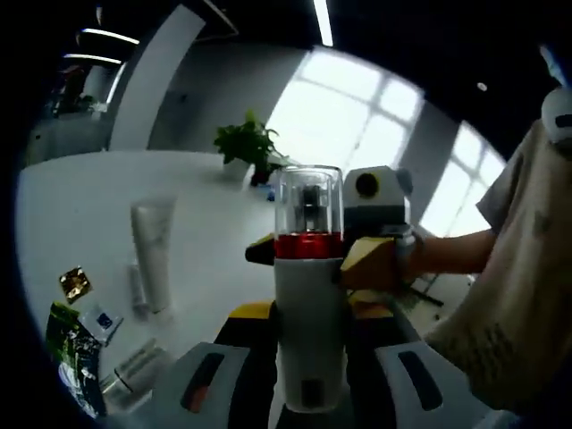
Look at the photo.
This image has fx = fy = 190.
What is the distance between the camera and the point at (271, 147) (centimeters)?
About 97.2 centimeters

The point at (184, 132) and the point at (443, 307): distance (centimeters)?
About 485.6 centimeters

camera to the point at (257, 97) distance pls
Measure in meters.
About 2.096 meters

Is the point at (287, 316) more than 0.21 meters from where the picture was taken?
No

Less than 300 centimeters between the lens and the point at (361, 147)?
Yes

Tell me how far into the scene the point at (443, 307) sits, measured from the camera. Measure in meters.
About 2.128 meters

